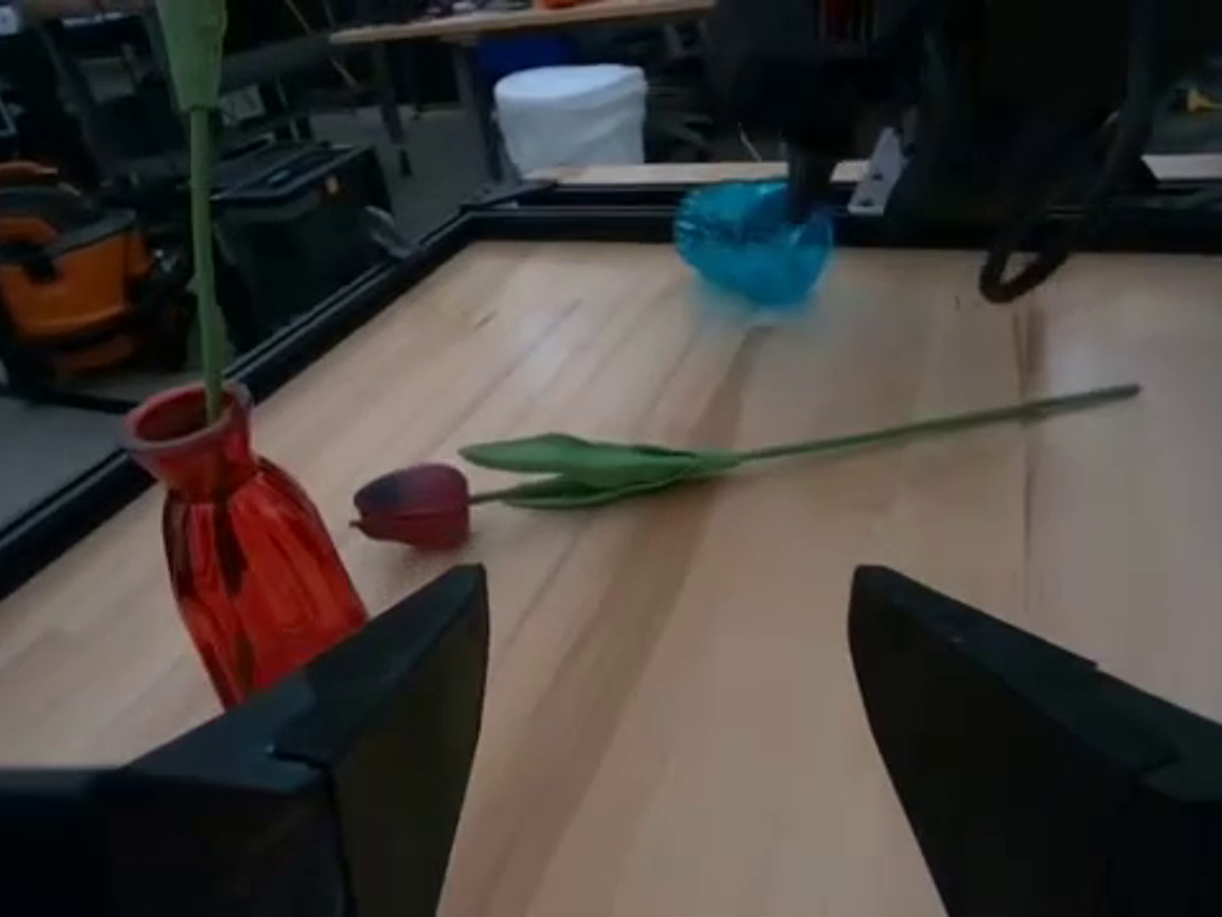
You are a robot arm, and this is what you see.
The maroon flower at (413, 500) would end up on which side, left or right, if the picture were turned through 360°?
left
Which half of the frame is the better place to drop a tool that must not touch the maroon flower at (413, 500), left or right?
right
